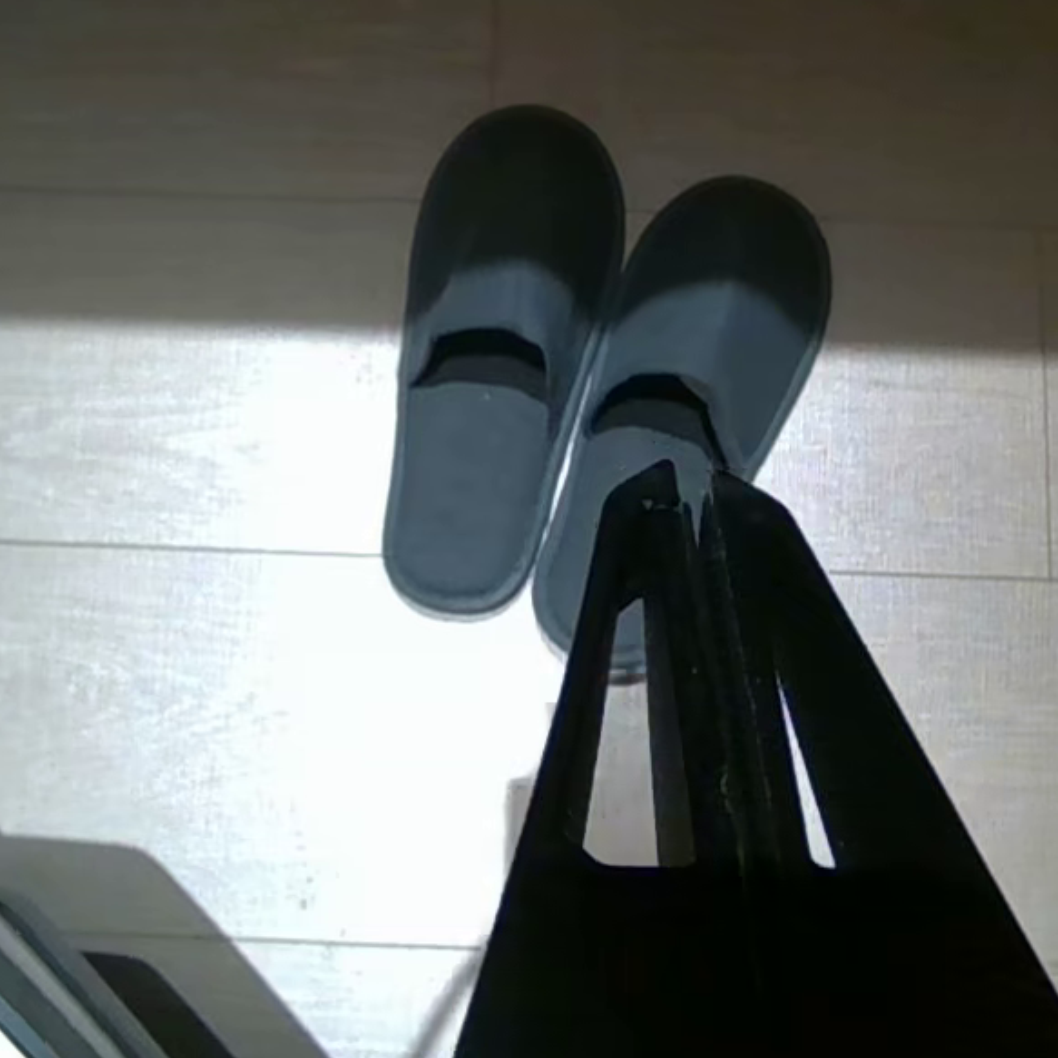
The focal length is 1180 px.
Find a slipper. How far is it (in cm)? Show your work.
Position in the image: (519, 209)
Edge pixels: (425, 609), (550, 109)
Span in the image = √((550 − 425)² + (609 − 109)²) = 515 px
Physical span ≈ 27.3 cm
Depth = focal length × physical span / span in the image = 1180 × 27.3 / 515 = 62.6 cm
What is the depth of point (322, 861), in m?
0.595
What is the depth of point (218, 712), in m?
0.605
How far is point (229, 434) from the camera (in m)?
0.626
